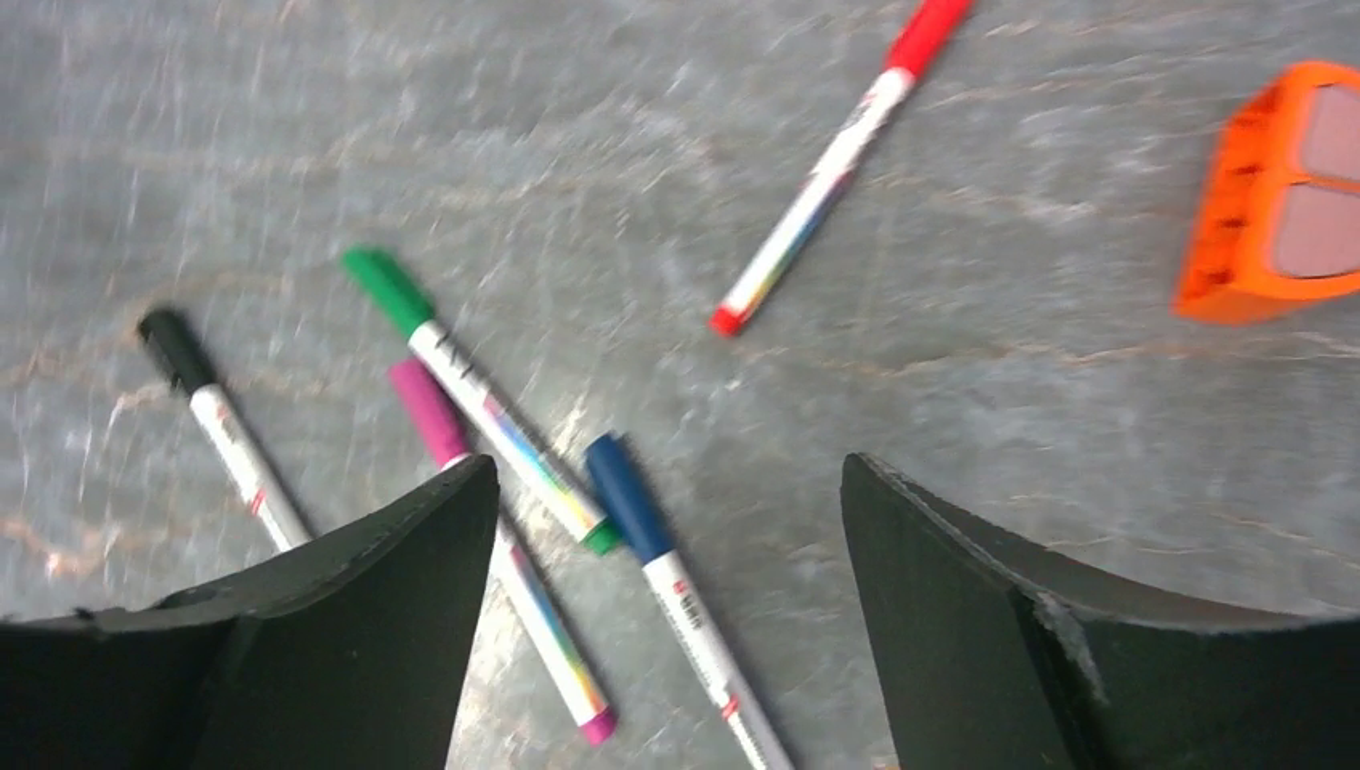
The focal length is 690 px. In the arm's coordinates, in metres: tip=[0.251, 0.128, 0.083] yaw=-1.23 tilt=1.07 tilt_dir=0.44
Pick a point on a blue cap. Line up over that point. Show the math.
Blue cap: at (621, 490)
Where the gripper would land: (714, 480)
Gap right in the picture: about -0.028 m
Gap up in the picture: about -0.003 m
Picture right, in the arm's axes = (cos(yaw), sin(yaw)) = (cos(-1.23), sin(-1.23)) = (0.334, -0.942)
Picture up, in the arm's axes = (-sin(yaw), cos(yaw)) = (0.942, 0.334)
Move = gap right * picture right + gap up * picture up = -0.028 * (0.334, -0.942) + (-0.003) * (0.942, 0.334) = (-0.012, 0.025) m
New position = tip + move = (0.251, 0.128) + (-0.012, 0.025) = (0.239, 0.153) m
Distance to move = sqrt((-0.012)^2 + 0.025^2) = 0.028 m
Lined up already (within 0.02 m)? 0.028 >= 0.02, so no
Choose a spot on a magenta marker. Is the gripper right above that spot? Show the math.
Magenta marker: at (417, 389)
Where the gripper would land: (714, 480)
Gap right in the picture: about -0.099 m
Gap up in the picture: about 0.031 m
Picture right, in the arm's axes = (cos(yaw), sin(yaw)) = (cos(-1.23), sin(-1.23)) = (0.334, -0.942)
Picture up, in the arm's axes = (-sin(yaw), cos(yaw)) = (0.942, 0.334)
Move = gap right * picture right + gap up * picture up = -0.099 * (0.334, -0.942) + 0.031 * (0.942, 0.334) = (-0.004, 0.104) m
New position = tip + move = (0.251, 0.128) + (-0.004, 0.104) = (0.247, 0.232) m
Distance to move = sqrt((-0.004)^2 + 0.104^2) = 0.104 m
Lined up (within 0.02 m)? 0.104 >= 0.02, so no
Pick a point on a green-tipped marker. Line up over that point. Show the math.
Green-tipped marker: at (376, 271)
Where the gripper would land: (714, 480)
Gap right in the picture: about -0.119 m
Gap up in the picture: about 0.074 m
Picture right, in the arm's axes = (cos(yaw), sin(yaw)) = (cos(-1.23), sin(-1.23)) = (0.334, -0.942)
Picture up, in the arm's axes = (-sin(yaw), cos(yaw)) = (0.942, 0.334)
Move = gap right * picture right + gap up * picture up = -0.119 * (0.334, -0.942) + 0.074 * (0.942, 0.334) = (0.030, 0.137) m
New position = tip + move = (0.251, 0.128) + (0.030, 0.137) = (0.281, 0.265) m
Distance to move = sqrt(0.030^2 + 0.137^2) = 0.140 m
Lined up already (within 0.02 m)? 0.140 >= 0.02, so no
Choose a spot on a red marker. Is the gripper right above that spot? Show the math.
Red marker: at (913, 60)
Where the gripper would land: (714, 480)
Gap right in the picture: about 0.067 m
Gap up in the picture: about 0.131 m
Picture right, in the arm's axes = (cos(yaw), sin(yaw)) = (cos(-1.23), sin(-1.23)) = (0.334, -0.942)
Picture up, in the arm's axes = (-sin(yaw), cos(yaw)) = (0.942, 0.334)
Move = gap right * picture right + gap up * picture up = 0.067 * (0.334, -0.942) + 0.131 * (0.942, 0.334) = (0.146, -0.019) m
New position = tip + move = (0.251, 0.128) + (0.146, -0.019) = (0.397, 0.109) m
Distance to move = sqrt(0.146^2 + (-0.019)^2) = 0.147 m
Lined up (within 0.02 m)? 0.147 >= 0.02, so no
